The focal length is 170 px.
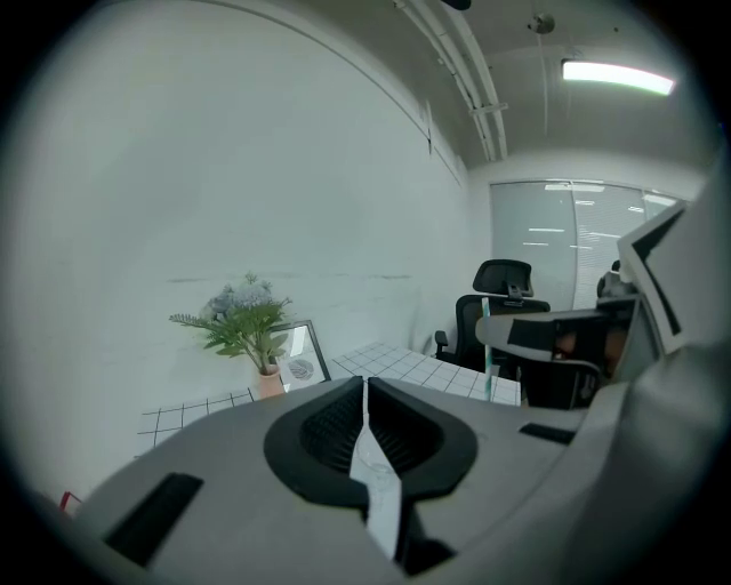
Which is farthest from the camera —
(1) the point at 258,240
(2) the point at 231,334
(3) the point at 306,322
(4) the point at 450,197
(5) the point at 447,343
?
(4) the point at 450,197

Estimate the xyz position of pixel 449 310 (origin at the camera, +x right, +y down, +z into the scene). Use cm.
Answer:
(84.6, 17.6, 162.4)

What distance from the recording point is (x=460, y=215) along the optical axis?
5.564ft

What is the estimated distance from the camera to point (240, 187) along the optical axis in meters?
0.353

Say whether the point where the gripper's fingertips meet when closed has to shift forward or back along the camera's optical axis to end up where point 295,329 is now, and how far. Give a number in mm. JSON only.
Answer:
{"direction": "forward", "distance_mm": 387}

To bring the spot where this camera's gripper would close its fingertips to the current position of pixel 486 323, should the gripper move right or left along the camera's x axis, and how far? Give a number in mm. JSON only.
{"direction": "right", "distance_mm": 94}

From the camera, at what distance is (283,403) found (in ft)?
0.221

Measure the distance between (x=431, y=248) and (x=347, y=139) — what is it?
87.2 centimetres

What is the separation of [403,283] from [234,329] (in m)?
0.822

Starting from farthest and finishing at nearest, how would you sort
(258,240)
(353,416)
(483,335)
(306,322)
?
(306,322) > (258,240) > (483,335) > (353,416)

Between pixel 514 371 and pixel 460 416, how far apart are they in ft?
4.049

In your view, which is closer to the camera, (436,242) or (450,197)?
(436,242)

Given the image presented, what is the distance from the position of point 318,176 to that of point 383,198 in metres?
0.348

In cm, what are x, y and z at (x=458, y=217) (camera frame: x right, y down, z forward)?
(100.6, -81.0, 163.9)

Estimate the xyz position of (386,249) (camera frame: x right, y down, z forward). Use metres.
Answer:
(0.103, -0.207, 0.807)

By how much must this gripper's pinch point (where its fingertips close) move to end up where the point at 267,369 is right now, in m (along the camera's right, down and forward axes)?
(-0.215, 0.111, 0.211)

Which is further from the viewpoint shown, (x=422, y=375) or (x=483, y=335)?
(x=422, y=375)

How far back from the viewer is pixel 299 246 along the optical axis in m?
0.503

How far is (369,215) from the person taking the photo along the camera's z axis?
2.299 ft

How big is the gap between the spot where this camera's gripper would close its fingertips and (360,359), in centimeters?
57.8

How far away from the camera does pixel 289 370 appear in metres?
0.432

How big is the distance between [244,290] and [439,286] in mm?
1342

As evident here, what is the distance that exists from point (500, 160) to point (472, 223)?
1.099m

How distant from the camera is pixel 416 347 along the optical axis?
117.5 cm

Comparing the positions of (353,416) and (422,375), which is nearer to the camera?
(353,416)

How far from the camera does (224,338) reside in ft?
0.856

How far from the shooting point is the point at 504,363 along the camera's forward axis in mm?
801
